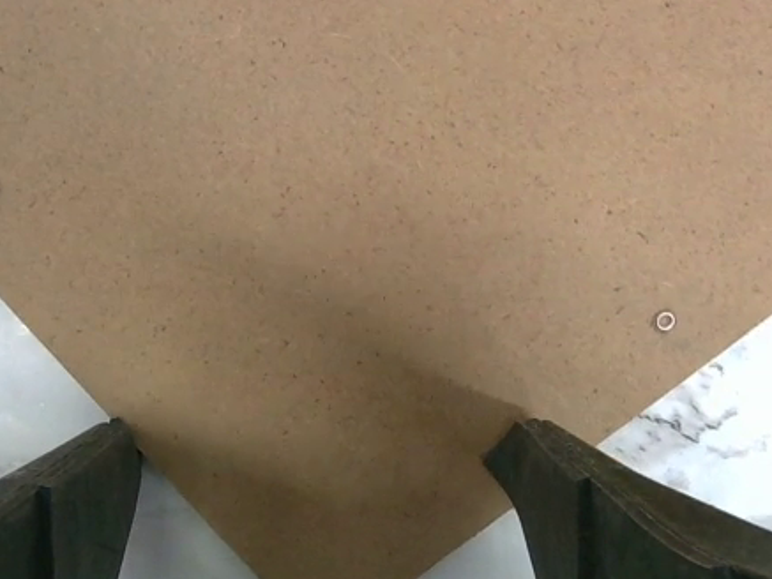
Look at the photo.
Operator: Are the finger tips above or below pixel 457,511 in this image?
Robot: above
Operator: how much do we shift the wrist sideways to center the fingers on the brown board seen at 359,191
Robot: 0.007 meters to the right
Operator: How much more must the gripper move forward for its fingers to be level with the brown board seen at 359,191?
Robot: around 0.036 meters
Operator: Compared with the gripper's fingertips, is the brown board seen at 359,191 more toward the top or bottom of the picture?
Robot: top
